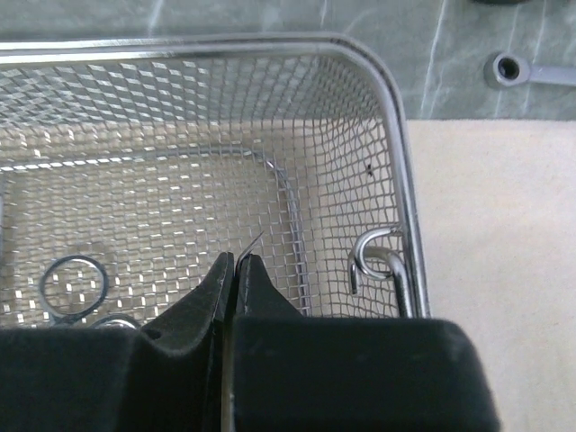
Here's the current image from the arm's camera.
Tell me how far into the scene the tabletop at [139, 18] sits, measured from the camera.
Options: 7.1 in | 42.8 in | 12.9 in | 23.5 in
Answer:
7.1 in
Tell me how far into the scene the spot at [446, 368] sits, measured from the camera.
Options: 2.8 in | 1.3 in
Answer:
1.3 in
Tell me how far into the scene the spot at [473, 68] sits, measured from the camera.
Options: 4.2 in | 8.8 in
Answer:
8.8 in
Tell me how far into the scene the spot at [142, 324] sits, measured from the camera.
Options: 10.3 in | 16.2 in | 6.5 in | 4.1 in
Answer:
6.5 in
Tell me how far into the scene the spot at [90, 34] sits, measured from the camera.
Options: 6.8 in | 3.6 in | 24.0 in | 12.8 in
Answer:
6.8 in
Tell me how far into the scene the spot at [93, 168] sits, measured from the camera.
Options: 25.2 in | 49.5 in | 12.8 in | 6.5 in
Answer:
6.5 in
